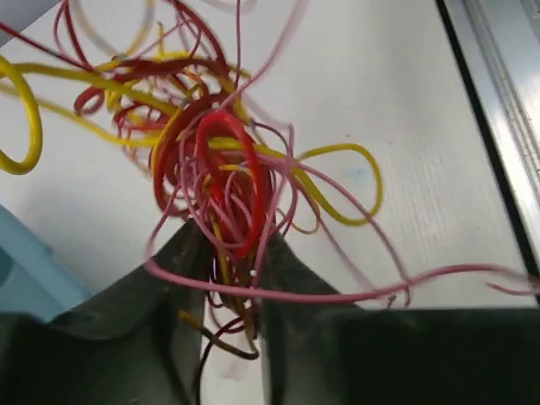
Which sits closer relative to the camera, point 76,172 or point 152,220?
point 152,220

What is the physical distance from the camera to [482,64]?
0.934ft

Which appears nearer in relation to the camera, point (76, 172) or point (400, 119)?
point (400, 119)

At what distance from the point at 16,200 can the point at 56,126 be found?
10.2cm

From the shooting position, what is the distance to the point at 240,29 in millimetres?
425

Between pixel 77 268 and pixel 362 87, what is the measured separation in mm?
308

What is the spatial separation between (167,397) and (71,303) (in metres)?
0.238

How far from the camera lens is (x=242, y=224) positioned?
0.451ft

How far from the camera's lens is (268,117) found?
0.368 meters

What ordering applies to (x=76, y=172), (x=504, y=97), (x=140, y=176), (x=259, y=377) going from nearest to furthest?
(x=504, y=97), (x=259, y=377), (x=140, y=176), (x=76, y=172)

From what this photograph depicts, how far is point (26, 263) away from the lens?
1.056 feet

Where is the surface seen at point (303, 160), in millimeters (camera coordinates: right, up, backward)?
(24, 31, -334)

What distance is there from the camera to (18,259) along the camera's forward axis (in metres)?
0.329

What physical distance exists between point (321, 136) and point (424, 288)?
0.418ft

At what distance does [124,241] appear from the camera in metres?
0.416

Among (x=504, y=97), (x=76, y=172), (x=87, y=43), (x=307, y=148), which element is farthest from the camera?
(x=87, y=43)

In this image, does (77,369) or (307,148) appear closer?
(77,369)

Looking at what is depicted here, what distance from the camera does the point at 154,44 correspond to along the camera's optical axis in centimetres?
49.2

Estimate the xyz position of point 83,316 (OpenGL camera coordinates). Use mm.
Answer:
(-30, -18, -75)

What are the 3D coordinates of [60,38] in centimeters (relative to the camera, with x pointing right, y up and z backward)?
(-30.2, 23.5, -64.2)

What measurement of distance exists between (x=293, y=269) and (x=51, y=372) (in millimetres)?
67

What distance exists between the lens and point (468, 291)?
0.821 feet

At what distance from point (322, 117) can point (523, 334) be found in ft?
1.028
